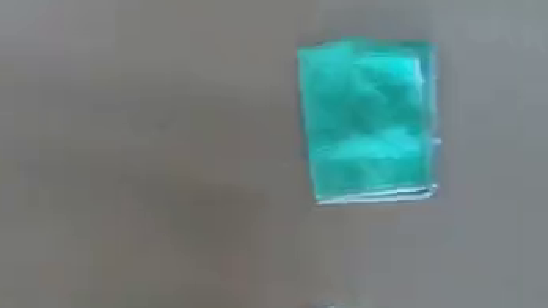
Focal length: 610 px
Query: More than 220 millimeters wide: is that true of the green cloth near (x=366, y=88)?
1) Yes 2) No
Result: 2
Query: What distance is the green cloth near (x=366, y=88) from the camera at?
1) 544 millimeters 2) 1940 millimeters 3) 1027 millimeters
Result: 1
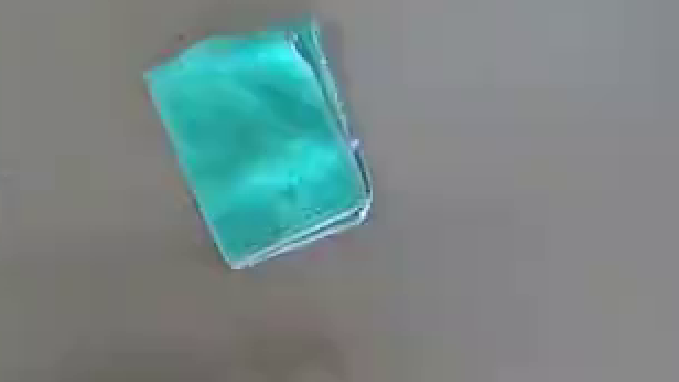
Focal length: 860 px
Query: What distance is the green cloth near (x=252, y=113) from the camera at?
1) 569 millimeters 2) 1746 millimeters 3) 996 millimeters
Result: 1
